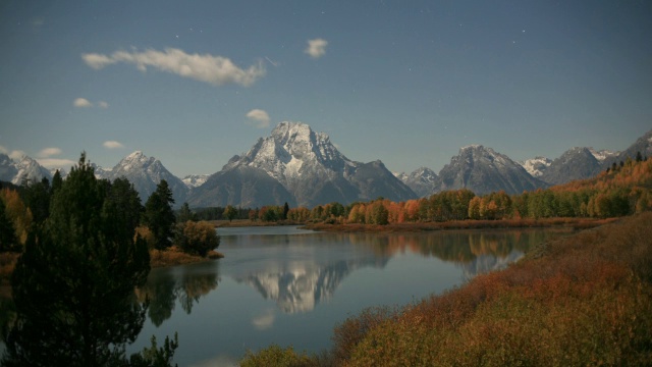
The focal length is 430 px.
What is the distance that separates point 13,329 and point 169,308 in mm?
23416

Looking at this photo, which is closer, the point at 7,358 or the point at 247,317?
the point at 7,358

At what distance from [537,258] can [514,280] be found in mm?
18185

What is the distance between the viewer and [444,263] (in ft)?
203

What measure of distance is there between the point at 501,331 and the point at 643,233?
2064 cm

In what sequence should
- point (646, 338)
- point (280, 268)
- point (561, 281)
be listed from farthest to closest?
1. point (280, 268)
2. point (561, 281)
3. point (646, 338)

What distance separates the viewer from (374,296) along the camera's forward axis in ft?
130

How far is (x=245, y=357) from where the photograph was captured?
74.1ft

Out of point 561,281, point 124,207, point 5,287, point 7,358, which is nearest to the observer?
point 7,358

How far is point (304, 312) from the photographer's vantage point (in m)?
34.5

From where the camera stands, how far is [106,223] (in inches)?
643

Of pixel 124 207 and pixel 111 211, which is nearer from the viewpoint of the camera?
pixel 111 211

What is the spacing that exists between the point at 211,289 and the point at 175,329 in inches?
620

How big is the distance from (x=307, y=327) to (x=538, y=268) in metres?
15.8

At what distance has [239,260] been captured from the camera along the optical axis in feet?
244

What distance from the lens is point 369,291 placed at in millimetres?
42438

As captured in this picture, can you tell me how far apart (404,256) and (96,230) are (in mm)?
62122

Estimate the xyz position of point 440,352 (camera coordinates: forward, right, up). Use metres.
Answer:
(12.12, 3.20, -4.71)

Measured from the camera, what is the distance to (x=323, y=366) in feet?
59.6

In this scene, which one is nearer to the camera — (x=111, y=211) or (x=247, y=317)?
(x=111, y=211)

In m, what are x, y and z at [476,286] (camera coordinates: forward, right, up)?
(26.75, 9.28, -6.38)

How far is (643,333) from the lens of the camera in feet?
42.4

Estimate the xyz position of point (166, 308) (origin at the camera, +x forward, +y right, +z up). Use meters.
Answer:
(38.00, -13.98, -10.94)
